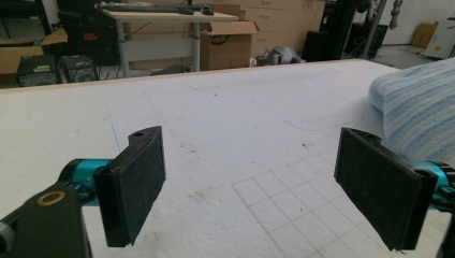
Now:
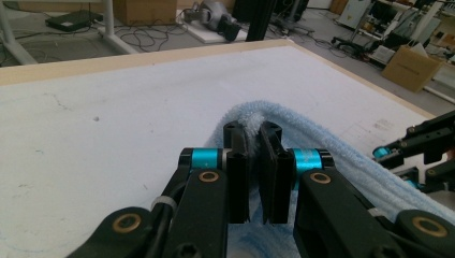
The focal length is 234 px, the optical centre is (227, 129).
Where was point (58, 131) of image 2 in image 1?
[193, 98]
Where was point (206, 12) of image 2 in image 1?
[277, 56]
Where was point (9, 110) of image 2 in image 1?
[164, 88]
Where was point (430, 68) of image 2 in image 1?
out of view
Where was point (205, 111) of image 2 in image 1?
[293, 94]
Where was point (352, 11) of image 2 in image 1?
[440, 41]
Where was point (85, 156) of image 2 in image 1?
[212, 110]
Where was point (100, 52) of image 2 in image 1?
hidden
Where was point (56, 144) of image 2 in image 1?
[194, 104]
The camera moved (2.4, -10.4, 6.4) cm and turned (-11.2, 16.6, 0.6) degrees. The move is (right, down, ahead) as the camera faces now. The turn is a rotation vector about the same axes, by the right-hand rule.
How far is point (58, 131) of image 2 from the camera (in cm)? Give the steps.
Same point in image 1: (193, 98)
Lens distortion: small
Corrected for the turn = (193, 98) rotated by (11.2, -16.6, -0.6) degrees = (114, 45)
Shift in y = 45 - 131 = -86 px
Pixels from centre = 45 - 129 = -84 px
Depth = (focal length * move down - pixels from centre * move ahead) / shift = (234 * (-10.4) - (-84) * 6.4) / (-86) = (-2433.6 - (-537.6)) / (-86) = -1896 / (-86) = 22.0 cm
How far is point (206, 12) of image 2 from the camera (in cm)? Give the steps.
Same point in image 1: (277, 56)
Lens distortion: small
Corrected for the turn = (277, 56) rotated by (11.2, -16.6, -0.6) degrees = (208, 3)
Shift in y = 3 - 12 = -9 px, too small to triangulate
Estimated depth ~ 232.9 cm
